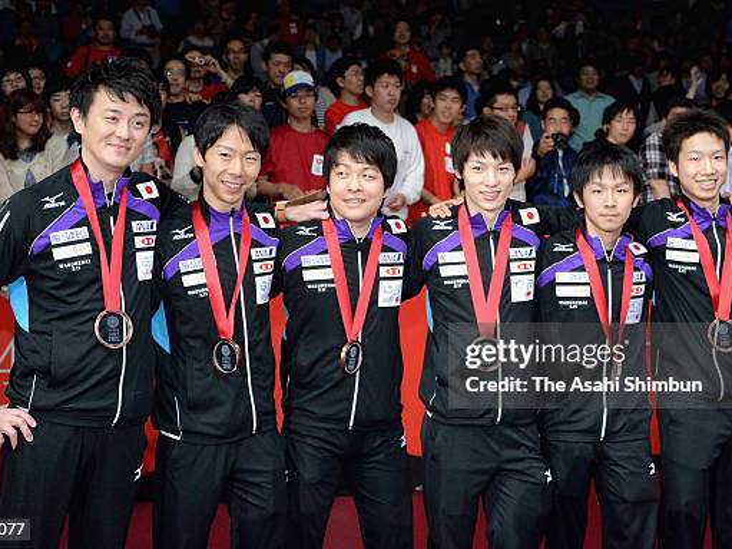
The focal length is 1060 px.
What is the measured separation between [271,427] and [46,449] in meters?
0.82

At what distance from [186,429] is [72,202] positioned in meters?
0.92

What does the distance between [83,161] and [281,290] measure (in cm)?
92

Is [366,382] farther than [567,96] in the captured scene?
No

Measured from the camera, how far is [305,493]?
408cm

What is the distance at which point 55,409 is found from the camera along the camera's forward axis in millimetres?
3720

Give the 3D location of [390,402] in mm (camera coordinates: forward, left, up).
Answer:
(4152, -95, -499)

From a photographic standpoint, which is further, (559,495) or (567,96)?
(567,96)

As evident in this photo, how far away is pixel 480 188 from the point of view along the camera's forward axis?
4.24 metres

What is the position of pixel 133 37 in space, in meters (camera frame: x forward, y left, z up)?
(11.39, 2.49, 2.53)

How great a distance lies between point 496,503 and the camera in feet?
13.6

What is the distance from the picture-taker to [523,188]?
322 inches

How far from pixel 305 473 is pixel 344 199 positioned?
3.51 feet

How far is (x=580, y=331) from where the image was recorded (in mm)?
4274

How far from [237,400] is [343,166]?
3.33 ft

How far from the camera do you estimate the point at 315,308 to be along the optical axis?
4.12 meters

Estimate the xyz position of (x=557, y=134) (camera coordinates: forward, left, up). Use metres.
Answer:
(8.07, -1.46, 1.07)

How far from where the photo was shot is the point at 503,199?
4.26 metres

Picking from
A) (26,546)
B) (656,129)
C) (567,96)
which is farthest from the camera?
(567,96)

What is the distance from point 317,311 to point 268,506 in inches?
29.8

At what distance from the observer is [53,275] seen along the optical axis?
147 inches

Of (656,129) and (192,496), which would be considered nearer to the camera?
(192,496)

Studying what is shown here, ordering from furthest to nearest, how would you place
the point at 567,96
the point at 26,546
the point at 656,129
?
the point at 567,96, the point at 656,129, the point at 26,546
